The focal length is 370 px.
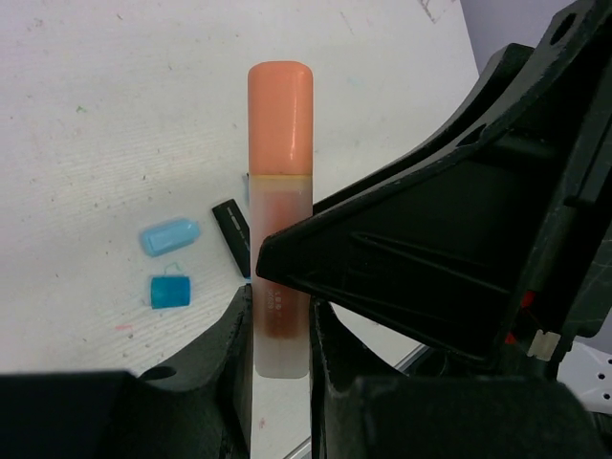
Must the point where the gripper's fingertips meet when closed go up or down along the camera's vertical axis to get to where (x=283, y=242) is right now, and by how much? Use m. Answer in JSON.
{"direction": "up", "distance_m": 0.021}

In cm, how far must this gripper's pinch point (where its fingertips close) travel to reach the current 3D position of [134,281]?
21.7

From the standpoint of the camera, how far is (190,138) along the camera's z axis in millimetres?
344

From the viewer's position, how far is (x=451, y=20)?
577mm

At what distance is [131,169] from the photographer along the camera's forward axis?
314 millimetres

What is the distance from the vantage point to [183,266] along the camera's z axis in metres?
0.34

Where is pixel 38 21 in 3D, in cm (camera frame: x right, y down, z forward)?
(-20.9, -16.1, 28.2)

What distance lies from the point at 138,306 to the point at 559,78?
320 millimetres

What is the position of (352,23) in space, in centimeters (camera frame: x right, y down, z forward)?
(5.0, -26.1, 46.1)

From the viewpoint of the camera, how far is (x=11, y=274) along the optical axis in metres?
0.27

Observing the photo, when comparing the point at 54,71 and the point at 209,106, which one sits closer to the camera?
the point at 54,71

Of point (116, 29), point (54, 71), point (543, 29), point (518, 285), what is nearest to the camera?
point (518, 285)

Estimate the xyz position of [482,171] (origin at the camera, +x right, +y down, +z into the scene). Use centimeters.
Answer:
(4.8, -1.7, 10.5)

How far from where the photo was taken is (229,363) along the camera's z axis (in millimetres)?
81

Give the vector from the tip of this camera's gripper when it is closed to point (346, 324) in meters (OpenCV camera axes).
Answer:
(0.049, 0.083, 0.288)

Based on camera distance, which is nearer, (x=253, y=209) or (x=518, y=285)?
(x=518, y=285)

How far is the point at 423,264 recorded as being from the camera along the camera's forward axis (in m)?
0.12

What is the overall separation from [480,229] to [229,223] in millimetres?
272

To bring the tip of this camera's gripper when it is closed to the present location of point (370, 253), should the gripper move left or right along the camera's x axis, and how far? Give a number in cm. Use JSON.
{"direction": "right", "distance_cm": 2.7}

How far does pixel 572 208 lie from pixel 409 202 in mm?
42

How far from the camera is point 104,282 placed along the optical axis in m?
0.30

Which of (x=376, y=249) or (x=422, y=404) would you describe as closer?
(x=422, y=404)

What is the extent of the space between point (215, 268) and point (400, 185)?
0.890 feet

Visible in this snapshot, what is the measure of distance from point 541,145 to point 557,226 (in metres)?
0.02

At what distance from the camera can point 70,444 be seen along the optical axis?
3.1 centimetres

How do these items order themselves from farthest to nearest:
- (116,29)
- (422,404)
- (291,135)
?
(116,29), (291,135), (422,404)

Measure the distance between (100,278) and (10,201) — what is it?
0.08 meters
